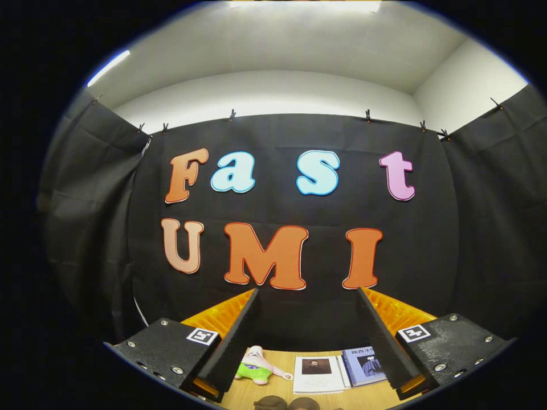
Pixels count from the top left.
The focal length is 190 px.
(1) camera to the spot at pixel (x=401, y=100) distance pls
Answer in centimetres.
Solution: ~145.6 centimetres
(2) Which is closer to where the photo was taken from, the spot at pixel (x=416, y=288) or the spot at pixel (x=172, y=144)?
Solution: the spot at pixel (x=416, y=288)
(3) Report the depth value at the spot at pixel (x=258, y=218). Answer in centimetres.
Solution: ~84.3 centimetres
(4) In this picture, how far from the camera is the spot at pixel (x=289, y=154)? Answer in centimetres.
Solution: ~90.9 centimetres
(5) Which is the far one, the spot at pixel (x=323, y=73) or the spot at pixel (x=221, y=279)?
Solution: the spot at pixel (x=323, y=73)
(6) Distance from the spot at pixel (x=289, y=154) to the spot at pixel (x=172, y=144)? Answer in centimetres.
Solution: ~85.7 centimetres
(7) Find the real distance, not the image one, between the spot at pixel (x=416, y=288) and the spot at pixel (x=221, y=279). Answer in centimetres.
Solution: ~94.5 centimetres
